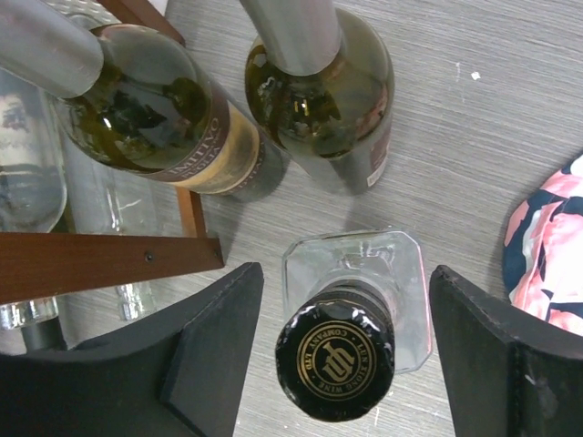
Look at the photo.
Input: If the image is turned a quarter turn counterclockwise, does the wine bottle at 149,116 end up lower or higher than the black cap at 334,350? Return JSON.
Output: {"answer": "lower"}
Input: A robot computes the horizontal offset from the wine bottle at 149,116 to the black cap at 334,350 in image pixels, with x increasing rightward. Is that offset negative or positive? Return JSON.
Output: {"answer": "positive"}
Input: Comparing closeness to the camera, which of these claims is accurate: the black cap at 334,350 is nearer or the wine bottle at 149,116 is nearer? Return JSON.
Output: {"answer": "the black cap is nearer"}
